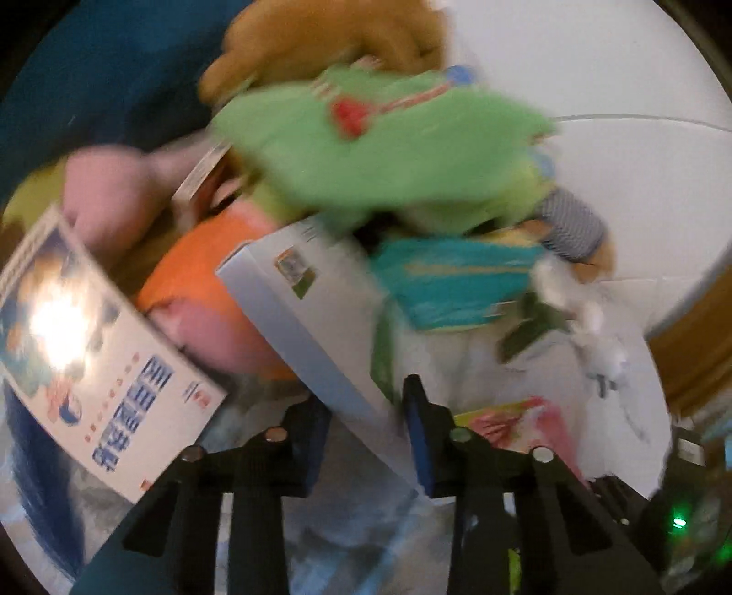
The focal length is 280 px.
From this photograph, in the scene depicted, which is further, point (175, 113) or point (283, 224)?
point (175, 113)

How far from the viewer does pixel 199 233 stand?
0.472 feet

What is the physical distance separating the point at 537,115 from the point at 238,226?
0.186m

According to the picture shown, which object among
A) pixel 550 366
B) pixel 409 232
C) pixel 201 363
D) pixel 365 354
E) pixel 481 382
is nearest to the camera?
pixel 365 354

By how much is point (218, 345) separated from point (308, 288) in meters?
0.070

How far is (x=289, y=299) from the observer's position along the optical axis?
8.3 centimetres

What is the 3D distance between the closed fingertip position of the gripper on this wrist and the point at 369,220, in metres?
0.098

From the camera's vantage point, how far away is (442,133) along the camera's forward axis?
0.356 ft

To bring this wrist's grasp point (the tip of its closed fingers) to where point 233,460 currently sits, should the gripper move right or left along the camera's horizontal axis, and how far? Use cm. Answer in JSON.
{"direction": "left", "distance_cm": 3.9}

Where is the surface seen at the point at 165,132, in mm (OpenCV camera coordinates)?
(-302, -266, 277)

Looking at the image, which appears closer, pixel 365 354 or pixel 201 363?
pixel 365 354

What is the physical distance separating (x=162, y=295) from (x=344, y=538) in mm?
180

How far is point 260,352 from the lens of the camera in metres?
0.138

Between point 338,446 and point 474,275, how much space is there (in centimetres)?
15.0

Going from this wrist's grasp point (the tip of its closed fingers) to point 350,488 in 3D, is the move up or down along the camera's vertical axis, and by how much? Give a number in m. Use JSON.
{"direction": "down", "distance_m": 0.082}

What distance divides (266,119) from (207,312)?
104 millimetres

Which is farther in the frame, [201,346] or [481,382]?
[481,382]

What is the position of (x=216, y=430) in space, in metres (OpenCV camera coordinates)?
(-0.098, 0.079, 0.153)

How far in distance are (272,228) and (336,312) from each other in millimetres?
83

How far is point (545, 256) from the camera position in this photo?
0.443 metres

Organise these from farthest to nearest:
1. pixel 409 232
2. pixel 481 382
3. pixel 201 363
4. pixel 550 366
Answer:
1. pixel 550 366
2. pixel 481 382
3. pixel 409 232
4. pixel 201 363

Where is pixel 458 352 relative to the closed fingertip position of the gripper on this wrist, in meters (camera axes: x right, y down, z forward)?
(0.086, 0.005, 0.119)

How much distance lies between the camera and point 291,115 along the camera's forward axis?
11.7 cm

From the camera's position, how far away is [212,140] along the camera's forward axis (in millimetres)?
358

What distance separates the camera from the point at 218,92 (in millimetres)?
123

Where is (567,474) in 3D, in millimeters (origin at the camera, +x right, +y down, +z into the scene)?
(56, 46, 53)

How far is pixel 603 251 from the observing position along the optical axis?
0.396 meters
